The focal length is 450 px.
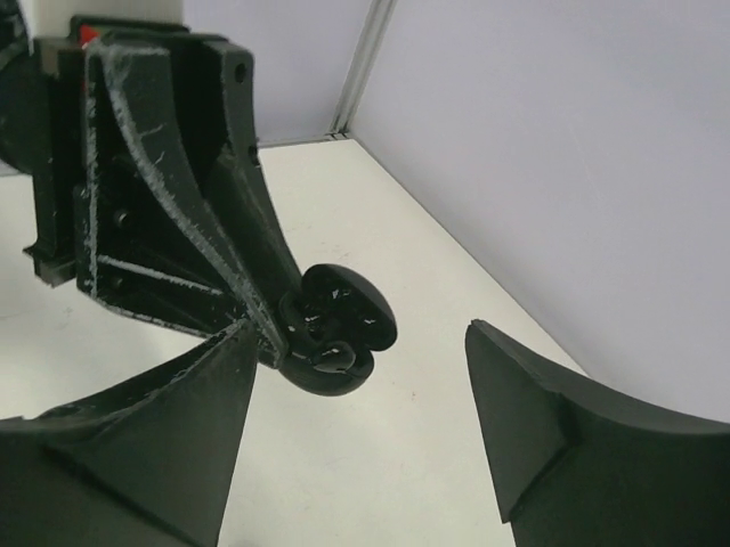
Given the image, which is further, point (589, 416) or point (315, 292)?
point (315, 292)

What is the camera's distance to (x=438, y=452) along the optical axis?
49.7 centimetres

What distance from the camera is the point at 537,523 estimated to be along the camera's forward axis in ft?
0.297

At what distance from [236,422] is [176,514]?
1.58 inches

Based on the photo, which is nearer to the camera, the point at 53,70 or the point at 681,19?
the point at 53,70

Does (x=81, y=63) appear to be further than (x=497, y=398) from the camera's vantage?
Yes

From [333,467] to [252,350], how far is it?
343 millimetres

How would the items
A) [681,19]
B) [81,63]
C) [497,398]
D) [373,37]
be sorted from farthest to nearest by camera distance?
[373,37], [681,19], [81,63], [497,398]

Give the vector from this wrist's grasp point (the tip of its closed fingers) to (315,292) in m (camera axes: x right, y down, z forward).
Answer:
(-0.020, -0.011, 0.037)

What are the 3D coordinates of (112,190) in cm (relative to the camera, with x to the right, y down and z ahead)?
(-9.1, -3.1, 15.7)

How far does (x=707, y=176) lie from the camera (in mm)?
527

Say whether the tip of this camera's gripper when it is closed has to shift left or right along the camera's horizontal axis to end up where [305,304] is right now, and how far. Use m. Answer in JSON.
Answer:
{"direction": "left", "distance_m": 0.024}

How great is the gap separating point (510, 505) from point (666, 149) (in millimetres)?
596

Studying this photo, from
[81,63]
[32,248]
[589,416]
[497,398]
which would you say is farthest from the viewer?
[32,248]

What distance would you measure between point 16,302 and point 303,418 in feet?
1.019

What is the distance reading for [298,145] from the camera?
814 millimetres

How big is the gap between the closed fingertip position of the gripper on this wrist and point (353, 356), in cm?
3.2

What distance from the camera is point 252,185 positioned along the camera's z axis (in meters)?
0.185

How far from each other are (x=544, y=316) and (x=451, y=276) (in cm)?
17.0

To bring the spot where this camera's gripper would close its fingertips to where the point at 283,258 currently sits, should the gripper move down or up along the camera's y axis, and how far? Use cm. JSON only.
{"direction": "up", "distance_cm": 2.5}

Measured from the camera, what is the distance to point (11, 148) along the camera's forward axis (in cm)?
17.2

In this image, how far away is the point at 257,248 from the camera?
188 mm

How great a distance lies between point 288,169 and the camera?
0.753 metres

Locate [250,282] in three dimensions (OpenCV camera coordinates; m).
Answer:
(-0.045, 0.002, 0.170)

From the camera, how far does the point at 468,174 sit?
2.507 feet

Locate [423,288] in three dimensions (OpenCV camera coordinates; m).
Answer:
(0.086, 0.019, 0.672)

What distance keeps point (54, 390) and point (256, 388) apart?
0.181 m
